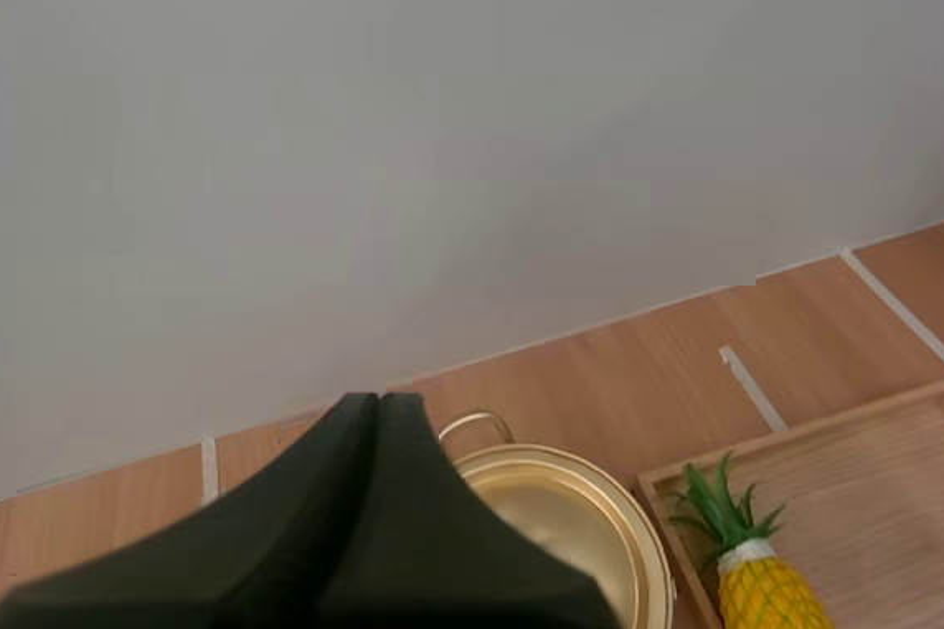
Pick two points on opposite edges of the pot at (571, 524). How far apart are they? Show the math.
Physical span ≈ 14.3 cm
Opposite edges: (503, 444), (674, 615)
Span in pixels = √((674 − 503)² + (615 − 444)²) = 242 px
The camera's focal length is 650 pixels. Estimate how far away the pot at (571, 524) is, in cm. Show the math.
Depth = focal length × physical span / span in pixels = 650 × 14.3 / 242 = 38.4 cm
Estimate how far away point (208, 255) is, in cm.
39.9
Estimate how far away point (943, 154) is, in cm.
54.0
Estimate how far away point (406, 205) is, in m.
0.415
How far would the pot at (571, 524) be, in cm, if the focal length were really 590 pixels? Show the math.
Depth = focal length × physical span / span in pixels = 590 × 14.3 / 242 = 34.9 cm
